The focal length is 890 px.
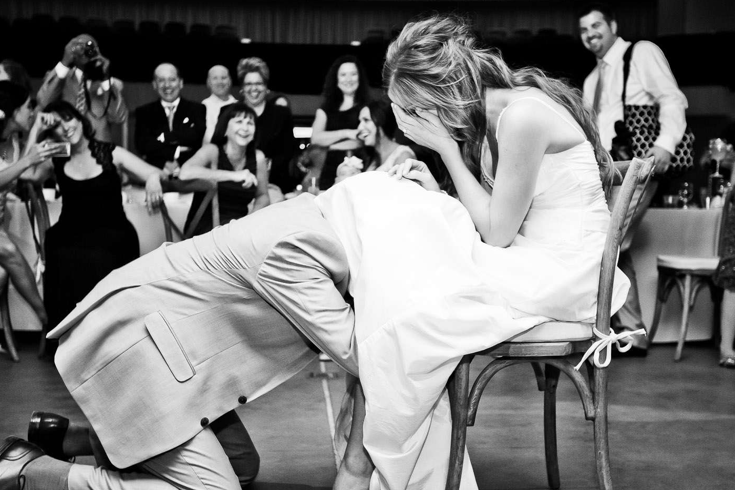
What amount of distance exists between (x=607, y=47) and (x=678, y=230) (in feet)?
3.45

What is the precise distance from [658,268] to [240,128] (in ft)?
7.52

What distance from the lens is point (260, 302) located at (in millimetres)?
1977

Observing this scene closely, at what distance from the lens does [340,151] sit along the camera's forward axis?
191 inches

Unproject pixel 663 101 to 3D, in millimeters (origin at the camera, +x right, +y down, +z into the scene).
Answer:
(1478, -717, 4507)

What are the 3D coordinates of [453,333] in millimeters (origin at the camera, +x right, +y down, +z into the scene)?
(177, 181, 1827)

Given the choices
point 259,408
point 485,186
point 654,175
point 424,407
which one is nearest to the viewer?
point 424,407

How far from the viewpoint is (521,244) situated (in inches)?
81.8

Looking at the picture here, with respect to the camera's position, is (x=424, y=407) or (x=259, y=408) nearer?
(x=424, y=407)

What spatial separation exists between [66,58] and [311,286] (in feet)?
12.9

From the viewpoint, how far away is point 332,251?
188cm

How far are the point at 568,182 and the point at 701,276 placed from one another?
2.82 meters

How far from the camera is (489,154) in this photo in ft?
7.38

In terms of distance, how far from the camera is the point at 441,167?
2.41m

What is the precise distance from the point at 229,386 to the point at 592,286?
844mm

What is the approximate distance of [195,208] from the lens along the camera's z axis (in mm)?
4665

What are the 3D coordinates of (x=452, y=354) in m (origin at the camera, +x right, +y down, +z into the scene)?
(0.17, 0.22, 1.82)

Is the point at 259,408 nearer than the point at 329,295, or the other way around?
the point at 329,295

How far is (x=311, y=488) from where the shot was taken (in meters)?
2.36

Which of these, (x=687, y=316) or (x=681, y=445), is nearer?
(x=681, y=445)

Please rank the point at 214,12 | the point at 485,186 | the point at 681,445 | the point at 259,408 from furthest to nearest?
the point at 214,12
the point at 259,408
the point at 681,445
the point at 485,186

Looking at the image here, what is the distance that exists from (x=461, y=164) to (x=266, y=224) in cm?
48

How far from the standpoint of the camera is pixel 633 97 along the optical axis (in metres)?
4.61
